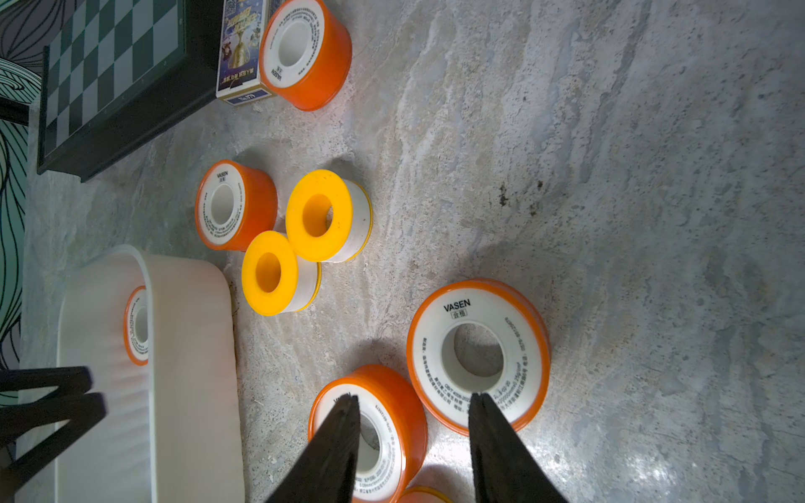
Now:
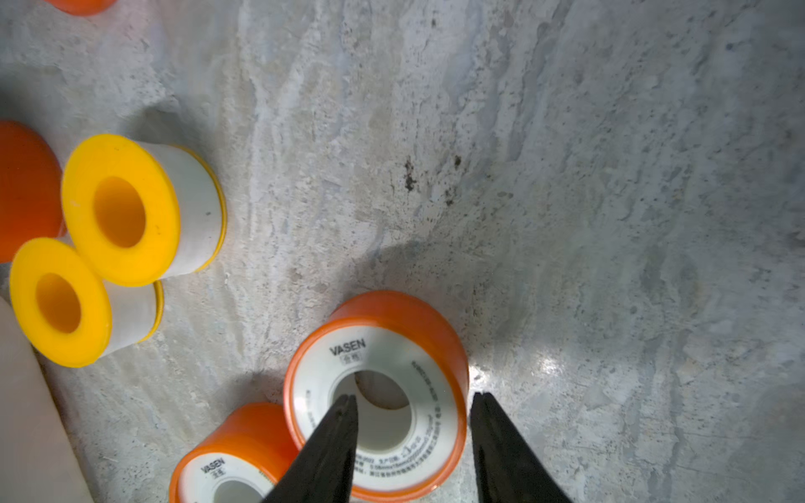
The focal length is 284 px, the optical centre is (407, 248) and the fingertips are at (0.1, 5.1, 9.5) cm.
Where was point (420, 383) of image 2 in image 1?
[511, 335]
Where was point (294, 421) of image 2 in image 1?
[411, 363]
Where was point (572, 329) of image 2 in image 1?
[641, 317]
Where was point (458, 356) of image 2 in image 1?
[540, 324]
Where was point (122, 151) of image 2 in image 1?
[327, 179]
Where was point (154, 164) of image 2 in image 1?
[345, 185]
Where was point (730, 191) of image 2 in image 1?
[783, 201]
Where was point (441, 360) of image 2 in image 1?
[528, 317]
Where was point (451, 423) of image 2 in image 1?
[536, 370]
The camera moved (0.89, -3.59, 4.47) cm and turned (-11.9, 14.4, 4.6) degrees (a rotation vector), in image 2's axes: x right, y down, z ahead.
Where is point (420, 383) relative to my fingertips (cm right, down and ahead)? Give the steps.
In image 1: (511, 335)
Lens distortion: small
Corrected for the turn = (511, 335) rotated by (11.9, -14.4, -4.6) degrees = (437, 265)
Disparity in y = 265 - 383 = -118 px
Pixels from centre = 265 - 248 = 17 px
Depth = (focal length · move down - pixels from centre · move ahead) / disparity = (284 · (-3.59) - 17 · 4.47) / (-118) = (-1019.56 - 75.99) / (-118) = -1095.55 / (-118) = 9.3 cm
Right of the camera ≈ 0.4 cm
Down from the camera ≈ 4.1 cm
Offset = (right, down, depth) - fingertips = (0.4, 4.1, 9.3) - (0.1, 5.1, 9.5) = (0.3, -1.0, -0.2) cm
Between the fingers? yes
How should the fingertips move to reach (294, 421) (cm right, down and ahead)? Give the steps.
In image 1: (411, 363)
Lens distortion: small
Corrected for the turn = (411, 363) rotated by (11.9, -14.4, -4.6) degrees = (347, 303)
Disparity in y = 303 - 421 = -118 px
Pixels from centre = 303 - 248 = 55 px
Depth = (focal length · move down - pixels from centre · move ahead) / disparity = (284 · (-3.59) - 55 · 4.47) / (-118) = (-1019.56 - 245.85) / (-118) = -1265.41 / (-118) = 10.7 cm
Right of the camera ≈ -4.4 cm
Down from the camera ≈ 6.1 cm
Offset = (right, down, depth) - fingertips = (-4.4, 6.1, 10.7) - (0.1, 5.1, 9.5) = (-4.5, 1.0, 1.2) cm
Between the fingers? maybe
